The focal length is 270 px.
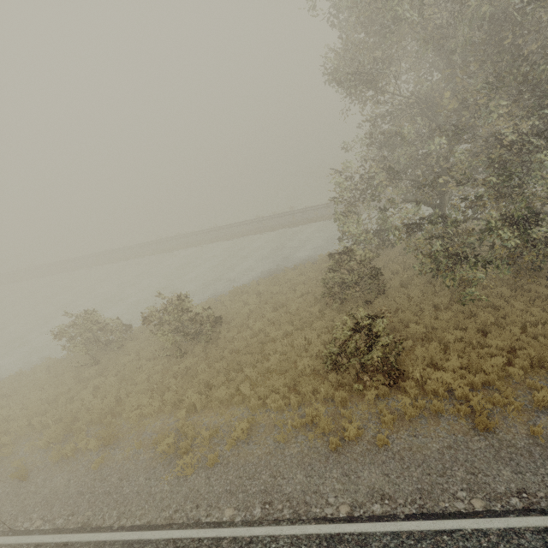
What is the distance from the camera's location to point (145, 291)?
24641mm

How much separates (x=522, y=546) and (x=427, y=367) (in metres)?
4.61

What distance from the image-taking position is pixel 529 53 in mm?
7891

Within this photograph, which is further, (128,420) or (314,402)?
(128,420)

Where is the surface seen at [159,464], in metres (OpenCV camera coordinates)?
(-3.68, 6.13, 8.82)

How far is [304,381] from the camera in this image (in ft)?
34.0

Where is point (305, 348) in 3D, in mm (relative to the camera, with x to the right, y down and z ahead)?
(1416, 3356, 12414)

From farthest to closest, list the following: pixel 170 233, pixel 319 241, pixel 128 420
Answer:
pixel 170 233
pixel 319 241
pixel 128 420

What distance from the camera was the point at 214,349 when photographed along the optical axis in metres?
12.8

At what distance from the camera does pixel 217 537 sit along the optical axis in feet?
21.6

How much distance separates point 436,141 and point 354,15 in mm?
5095

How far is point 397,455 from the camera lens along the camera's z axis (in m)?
7.42

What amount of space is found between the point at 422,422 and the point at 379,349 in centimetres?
247

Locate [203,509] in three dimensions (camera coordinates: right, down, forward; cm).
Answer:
(-190, 631, 735)

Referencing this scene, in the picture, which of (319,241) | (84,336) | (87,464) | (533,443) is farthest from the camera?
(319,241)

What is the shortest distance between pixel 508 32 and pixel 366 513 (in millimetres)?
13004

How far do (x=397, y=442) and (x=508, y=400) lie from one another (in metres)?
3.45

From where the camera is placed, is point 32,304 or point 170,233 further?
point 170,233

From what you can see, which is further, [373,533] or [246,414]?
[246,414]

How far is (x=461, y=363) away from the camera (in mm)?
9336
